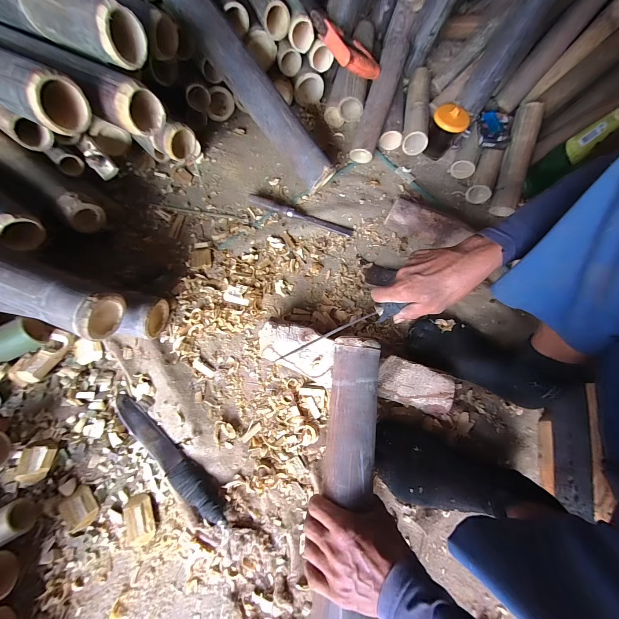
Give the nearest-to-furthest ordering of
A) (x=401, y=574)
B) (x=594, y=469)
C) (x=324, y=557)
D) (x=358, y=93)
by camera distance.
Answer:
(x=401, y=574) → (x=324, y=557) → (x=594, y=469) → (x=358, y=93)

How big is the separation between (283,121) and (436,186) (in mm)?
381

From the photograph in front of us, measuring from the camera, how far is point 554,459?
43.8 cm

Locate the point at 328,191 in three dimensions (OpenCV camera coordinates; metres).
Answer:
(0.044, -0.275, 0.625)

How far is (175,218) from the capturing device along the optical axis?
1.924ft

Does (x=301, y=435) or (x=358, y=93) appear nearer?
(x=301, y=435)

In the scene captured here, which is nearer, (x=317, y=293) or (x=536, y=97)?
(x=317, y=293)

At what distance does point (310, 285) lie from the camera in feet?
1.806

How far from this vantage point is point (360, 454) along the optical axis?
359 millimetres

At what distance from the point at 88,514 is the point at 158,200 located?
0.587 metres

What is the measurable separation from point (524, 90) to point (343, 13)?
484mm

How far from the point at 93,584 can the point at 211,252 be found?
1.809 feet

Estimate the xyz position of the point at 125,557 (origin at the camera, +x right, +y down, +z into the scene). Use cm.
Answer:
(-27.3, 36.7, 39.7)

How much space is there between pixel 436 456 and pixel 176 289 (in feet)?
1.788

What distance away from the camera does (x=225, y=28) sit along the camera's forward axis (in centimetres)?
49.7

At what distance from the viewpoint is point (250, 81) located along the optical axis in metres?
0.512

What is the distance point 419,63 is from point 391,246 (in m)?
0.533

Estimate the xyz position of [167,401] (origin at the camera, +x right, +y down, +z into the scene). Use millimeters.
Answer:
(-241, 156, 456)

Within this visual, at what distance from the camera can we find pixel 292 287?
547 millimetres

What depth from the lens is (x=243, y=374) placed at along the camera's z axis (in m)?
0.486

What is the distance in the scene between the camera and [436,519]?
1.391 feet

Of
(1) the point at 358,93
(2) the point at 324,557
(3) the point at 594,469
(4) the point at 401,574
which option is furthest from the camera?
(1) the point at 358,93

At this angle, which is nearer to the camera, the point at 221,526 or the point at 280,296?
the point at 221,526
